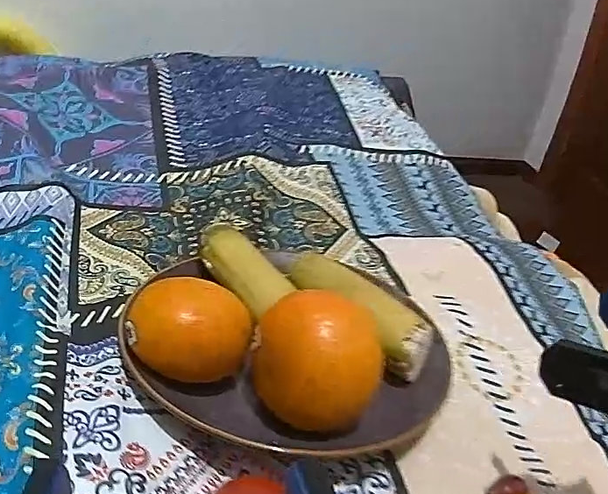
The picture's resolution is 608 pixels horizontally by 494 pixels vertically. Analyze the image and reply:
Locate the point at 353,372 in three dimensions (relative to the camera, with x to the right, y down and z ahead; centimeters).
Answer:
(2.3, 5.4, 23.4)

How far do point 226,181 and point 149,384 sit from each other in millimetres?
245

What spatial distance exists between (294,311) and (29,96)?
1.261 ft

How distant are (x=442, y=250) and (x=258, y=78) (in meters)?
0.298

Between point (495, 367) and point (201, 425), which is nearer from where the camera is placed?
point (201, 425)

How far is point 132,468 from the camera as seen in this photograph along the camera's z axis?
220 millimetres

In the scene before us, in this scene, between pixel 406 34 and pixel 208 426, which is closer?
pixel 208 426

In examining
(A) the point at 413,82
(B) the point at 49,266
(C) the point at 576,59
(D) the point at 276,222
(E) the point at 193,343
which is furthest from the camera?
(C) the point at 576,59

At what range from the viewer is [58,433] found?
8.75 inches

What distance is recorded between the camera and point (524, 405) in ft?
1.078

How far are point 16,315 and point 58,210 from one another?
109 millimetres

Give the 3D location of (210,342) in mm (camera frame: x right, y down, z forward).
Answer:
(-44, 45, 251)

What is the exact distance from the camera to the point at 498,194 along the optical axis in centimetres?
209.6

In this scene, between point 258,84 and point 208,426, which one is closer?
point 208,426

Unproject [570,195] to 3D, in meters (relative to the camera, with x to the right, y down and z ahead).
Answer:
(1.123, -0.248, 2.057)

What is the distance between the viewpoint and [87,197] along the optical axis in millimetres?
410

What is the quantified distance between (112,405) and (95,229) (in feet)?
0.592

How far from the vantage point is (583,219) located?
199.9 cm

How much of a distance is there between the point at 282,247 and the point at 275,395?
19.5 cm

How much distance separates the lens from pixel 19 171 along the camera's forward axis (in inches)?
15.02

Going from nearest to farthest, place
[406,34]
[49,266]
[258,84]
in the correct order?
[49,266] → [258,84] → [406,34]

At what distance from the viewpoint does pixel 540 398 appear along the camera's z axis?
336 mm

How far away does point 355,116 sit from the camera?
60.2 centimetres
